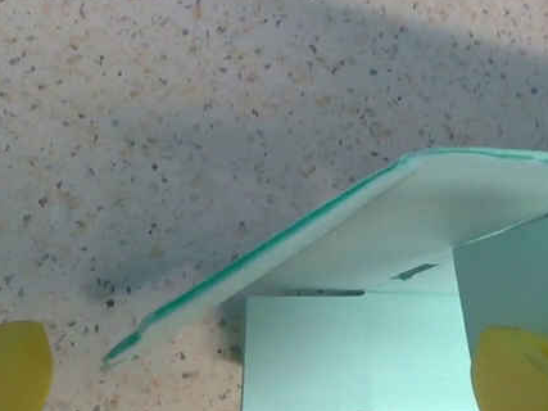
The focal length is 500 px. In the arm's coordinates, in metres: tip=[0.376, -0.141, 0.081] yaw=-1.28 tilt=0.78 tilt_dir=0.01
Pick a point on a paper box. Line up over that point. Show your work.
Paper box: pixel (452, 244)
Where the gripper would land: (204, 333)
Error right in the image ≈ 0.052 m
Error up in the image ≈ 0.023 m
Image right, in the arm's axes = (cos(yaw), sin(yaw)) = (cos(-1.28), sin(-1.28)) = (0.287, -0.958)
Image up, in the arm's axes = (-sin(yaw), cos(yaw)) = (0.958, 0.287)
Move = error right · image right + error up · image up = 0.052 · (0.287, -0.958) + 0.023 · (0.958, 0.287) = (0.037, -0.043) m
New position = tip + move = (0.376, -0.141) + (0.037, -0.043) = (0.413, -0.184) m
Distance to move = √(0.037² + (-0.043)²) = 0.057 m
Lined up to begin with (within 0.02 m)? 0.057 ≥ 0.02, so no
